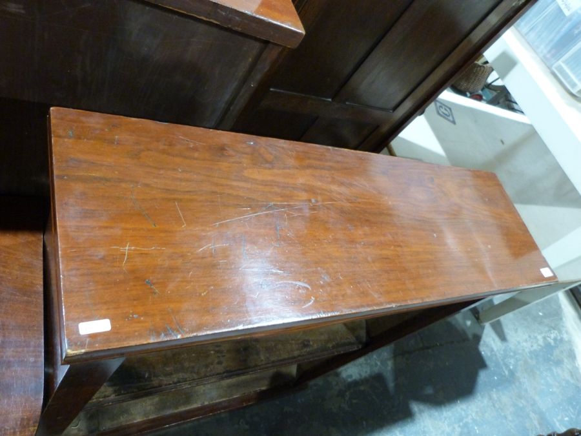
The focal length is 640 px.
The camera sees the wicker basket at a depth of 277 cm.
The camera sees the point at <153, 73> at a depth of 114 cm.
The camera sees the point at <529, 334> at a depth of 237 cm.
The camera sees the point at <388, 278> at a depth of 119 cm.
The camera sees the point at <539, 313> at a depth of 248 cm.
